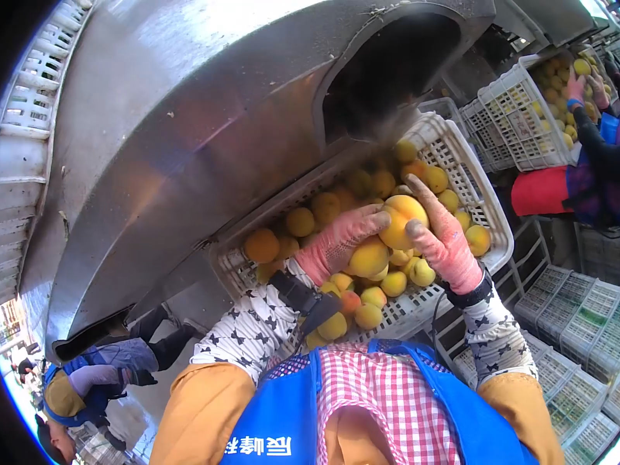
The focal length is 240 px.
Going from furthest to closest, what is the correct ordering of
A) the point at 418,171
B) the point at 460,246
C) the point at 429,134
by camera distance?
1. the point at 418,171
2. the point at 429,134
3. the point at 460,246

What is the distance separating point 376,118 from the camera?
30.3 cm

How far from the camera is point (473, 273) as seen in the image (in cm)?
25.3

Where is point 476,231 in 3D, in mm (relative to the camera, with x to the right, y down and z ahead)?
(357, -4, 422)

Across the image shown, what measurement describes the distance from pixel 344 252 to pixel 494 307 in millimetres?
229

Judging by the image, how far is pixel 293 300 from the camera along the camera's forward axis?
31.0 cm

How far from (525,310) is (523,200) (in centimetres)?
117.8

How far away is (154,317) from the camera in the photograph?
1.289 m

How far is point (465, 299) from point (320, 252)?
20.9 centimetres

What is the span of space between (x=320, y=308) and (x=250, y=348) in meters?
0.115

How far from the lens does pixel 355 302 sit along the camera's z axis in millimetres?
510

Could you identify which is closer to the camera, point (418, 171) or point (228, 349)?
point (228, 349)

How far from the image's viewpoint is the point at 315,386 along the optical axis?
17.6 cm

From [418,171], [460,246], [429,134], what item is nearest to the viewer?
[460,246]

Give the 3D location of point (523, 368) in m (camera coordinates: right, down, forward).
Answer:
(0.296, 0.197, 0.191)

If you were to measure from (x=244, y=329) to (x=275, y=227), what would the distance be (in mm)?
275

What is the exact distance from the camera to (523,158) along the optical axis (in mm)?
554

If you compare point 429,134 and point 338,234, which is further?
point 429,134

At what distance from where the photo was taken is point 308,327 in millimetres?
333

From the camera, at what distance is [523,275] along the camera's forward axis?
121.6 centimetres

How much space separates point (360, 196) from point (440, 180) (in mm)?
189

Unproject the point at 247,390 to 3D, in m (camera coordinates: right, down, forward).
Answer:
(-0.076, 0.175, 0.218)
